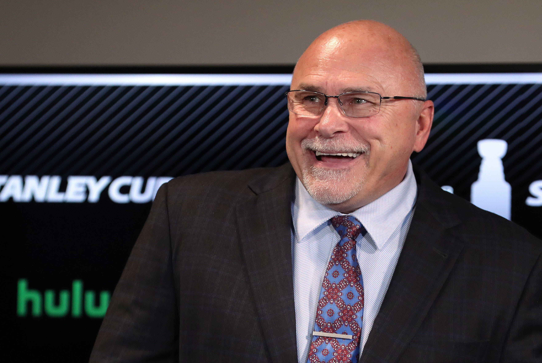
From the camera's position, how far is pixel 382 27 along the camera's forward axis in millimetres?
1565

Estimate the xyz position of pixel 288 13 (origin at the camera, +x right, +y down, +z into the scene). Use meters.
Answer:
(0.09, -0.82, 2.51)

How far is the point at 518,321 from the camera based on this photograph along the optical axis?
1.43 m

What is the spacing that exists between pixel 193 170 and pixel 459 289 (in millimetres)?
1337

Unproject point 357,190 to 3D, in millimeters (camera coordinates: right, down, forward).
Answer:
(249, 25, 1473)

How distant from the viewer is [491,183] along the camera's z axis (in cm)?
230

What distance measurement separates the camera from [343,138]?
1.46m

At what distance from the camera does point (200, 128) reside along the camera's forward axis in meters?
2.36

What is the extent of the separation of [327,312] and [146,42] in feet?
5.65

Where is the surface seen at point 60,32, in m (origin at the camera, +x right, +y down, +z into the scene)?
(-1.05, -0.74, 2.56)

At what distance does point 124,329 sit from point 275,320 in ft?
1.42

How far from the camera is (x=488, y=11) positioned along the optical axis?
242cm

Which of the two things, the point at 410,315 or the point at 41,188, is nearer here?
the point at 410,315

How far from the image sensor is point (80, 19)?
2561mm

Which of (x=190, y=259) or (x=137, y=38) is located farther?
(x=137, y=38)

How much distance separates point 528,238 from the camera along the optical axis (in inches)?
61.5

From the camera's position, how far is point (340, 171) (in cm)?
147

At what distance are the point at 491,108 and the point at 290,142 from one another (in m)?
1.19

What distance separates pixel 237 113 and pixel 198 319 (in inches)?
45.2

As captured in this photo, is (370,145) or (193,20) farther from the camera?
(193,20)

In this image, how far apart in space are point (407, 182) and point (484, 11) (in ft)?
4.12
